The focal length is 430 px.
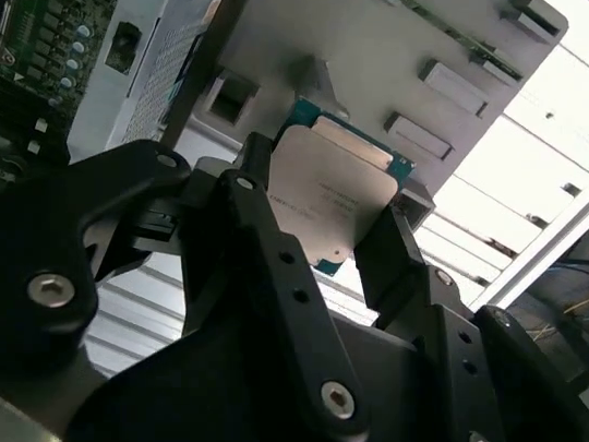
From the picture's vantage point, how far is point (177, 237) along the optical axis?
0.347 feet

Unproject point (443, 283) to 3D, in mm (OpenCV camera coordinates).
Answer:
(40, 17, 117)

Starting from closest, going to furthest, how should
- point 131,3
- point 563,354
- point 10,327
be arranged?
1. point 10,327
2. point 131,3
3. point 563,354

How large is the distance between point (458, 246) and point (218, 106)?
0.26 m

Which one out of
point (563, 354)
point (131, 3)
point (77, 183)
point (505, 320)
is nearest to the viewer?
point (77, 183)

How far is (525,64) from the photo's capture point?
12.84 inches

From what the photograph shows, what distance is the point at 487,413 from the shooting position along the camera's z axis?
0.07 meters

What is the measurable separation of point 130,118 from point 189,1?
0.206 ft

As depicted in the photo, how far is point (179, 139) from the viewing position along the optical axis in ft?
1.20

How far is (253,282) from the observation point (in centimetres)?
8.1

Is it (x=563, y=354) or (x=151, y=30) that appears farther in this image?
(x=563, y=354)

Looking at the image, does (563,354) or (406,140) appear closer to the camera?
(406,140)

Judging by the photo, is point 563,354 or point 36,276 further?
point 563,354

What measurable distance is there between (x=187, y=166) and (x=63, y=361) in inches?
2.29

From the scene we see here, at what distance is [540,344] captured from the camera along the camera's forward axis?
1.59 metres

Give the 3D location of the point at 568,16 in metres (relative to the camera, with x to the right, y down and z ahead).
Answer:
(0.206, -0.153, 0.318)

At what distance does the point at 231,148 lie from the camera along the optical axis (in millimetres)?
370

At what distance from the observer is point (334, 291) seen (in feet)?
1.45

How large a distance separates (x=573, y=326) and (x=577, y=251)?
28.7cm

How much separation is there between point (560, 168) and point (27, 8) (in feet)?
1.45

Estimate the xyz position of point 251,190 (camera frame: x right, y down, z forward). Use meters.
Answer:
(-0.011, -0.008, 0.106)

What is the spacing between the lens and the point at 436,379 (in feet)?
0.26
